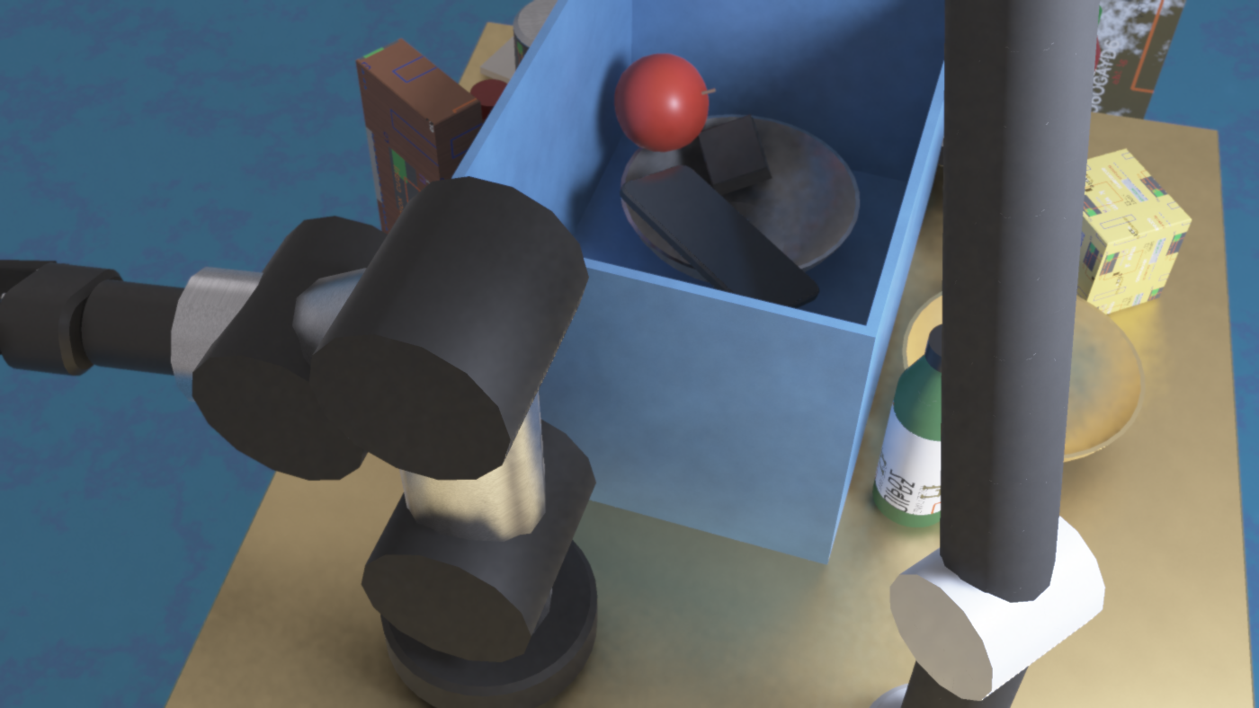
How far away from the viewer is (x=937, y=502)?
950 millimetres

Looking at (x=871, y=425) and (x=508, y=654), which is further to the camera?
(x=871, y=425)

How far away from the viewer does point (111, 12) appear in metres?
2.695

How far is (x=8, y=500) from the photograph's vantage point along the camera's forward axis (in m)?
1.982

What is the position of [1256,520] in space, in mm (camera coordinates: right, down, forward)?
(847, 225, 1992)

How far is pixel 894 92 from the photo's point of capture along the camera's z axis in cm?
112.5

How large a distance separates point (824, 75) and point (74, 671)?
123.5cm

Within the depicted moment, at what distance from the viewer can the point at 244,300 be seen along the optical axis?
2.593 feet

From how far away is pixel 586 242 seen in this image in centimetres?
113.4

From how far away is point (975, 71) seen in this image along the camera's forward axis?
1.691 feet

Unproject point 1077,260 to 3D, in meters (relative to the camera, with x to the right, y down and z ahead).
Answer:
(0.175, -0.037, 0.575)

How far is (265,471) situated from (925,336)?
122.1 centimetres

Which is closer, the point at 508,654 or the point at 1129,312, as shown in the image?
the point at 508,654

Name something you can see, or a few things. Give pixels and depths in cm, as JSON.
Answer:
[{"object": "phone", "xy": [717, 238], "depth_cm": 103.4}]

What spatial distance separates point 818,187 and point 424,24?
1696 millimetres

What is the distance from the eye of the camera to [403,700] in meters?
0.881

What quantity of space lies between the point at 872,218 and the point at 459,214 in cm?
53.9

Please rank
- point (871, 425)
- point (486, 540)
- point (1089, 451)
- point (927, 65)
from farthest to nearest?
point (927, 65), point (871, 425), point (1089, 451), point (486, 540)
